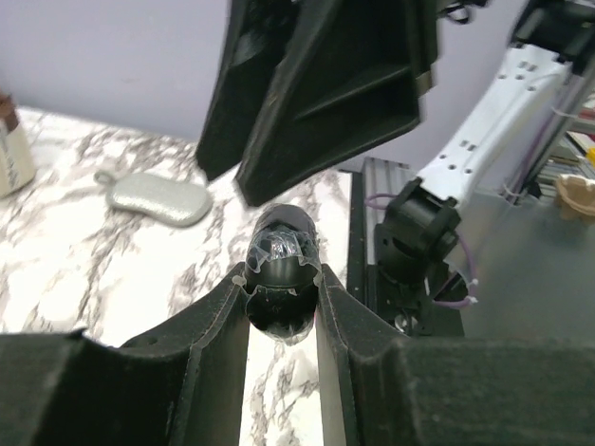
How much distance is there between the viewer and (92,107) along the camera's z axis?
75.9 centimetres

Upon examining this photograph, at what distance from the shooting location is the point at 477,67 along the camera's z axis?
2.047 feet

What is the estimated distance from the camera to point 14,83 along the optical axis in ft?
2.459

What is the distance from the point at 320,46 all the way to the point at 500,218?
0.666 metres

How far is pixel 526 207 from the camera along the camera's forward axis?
0.721 m

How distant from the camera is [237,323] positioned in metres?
0.103

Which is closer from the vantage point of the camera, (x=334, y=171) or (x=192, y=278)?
(x=192, y=278)

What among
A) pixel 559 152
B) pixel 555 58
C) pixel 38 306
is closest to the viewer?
pixel 555 58

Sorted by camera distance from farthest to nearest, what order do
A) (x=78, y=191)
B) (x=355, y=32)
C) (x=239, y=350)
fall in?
1. (x=78, y=191)
2. (x=355, y=32)
3. (x=239, y=350)

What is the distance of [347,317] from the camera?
0.089m

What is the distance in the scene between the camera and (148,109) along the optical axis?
0.744 meters

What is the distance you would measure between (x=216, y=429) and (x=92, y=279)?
447 mm

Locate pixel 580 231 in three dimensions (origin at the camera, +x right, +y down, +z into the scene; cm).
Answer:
(53.2, 1.5, 68.8)

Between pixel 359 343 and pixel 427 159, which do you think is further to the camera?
pixel 427 159

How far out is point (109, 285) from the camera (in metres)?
0.454

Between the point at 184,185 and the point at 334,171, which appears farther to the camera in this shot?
the point at 334,171

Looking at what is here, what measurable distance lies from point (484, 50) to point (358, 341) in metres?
0.680

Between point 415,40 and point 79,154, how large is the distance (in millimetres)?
659

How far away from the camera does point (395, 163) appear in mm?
765

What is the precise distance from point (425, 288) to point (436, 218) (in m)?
0.143

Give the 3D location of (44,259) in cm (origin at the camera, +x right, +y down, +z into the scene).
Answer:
(-32.1, 4.6, 46.7)

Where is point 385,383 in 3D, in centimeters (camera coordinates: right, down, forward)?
(1.0, 1.8, 4.0)

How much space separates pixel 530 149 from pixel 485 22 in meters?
0.243
